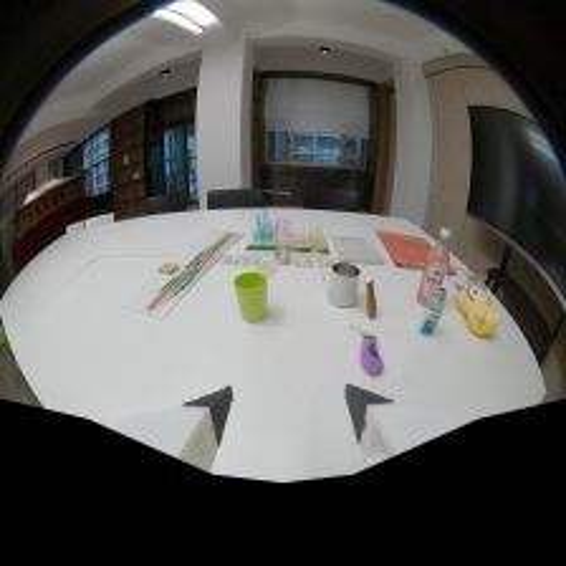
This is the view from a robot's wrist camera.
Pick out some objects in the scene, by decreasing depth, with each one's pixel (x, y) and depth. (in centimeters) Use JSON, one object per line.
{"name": "black chair", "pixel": [173, 200], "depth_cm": 179.3}
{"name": "black chair", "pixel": [347, 200], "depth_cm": 174.0}
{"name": "black chair", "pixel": [216, 198], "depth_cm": 170.8}
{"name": "red folder", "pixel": [408, 251], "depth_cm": 81.0}
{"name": "white paper sheet", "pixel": [360, 251], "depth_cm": 79.4}
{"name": "wooden block", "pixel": [168, 269], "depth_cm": 64.7}
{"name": "metal mug", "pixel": [342, 279], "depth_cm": 48.6}
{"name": "pink drink bottle", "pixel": [438, 261], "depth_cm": 44.9}
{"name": "green plastic cup", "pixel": [251, 289], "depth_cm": 42.5}
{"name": "small blue bottle", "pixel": [435, 307], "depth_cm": 38.9}
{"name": "purple eggplant toy", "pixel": [372, 362], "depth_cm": 34.5}

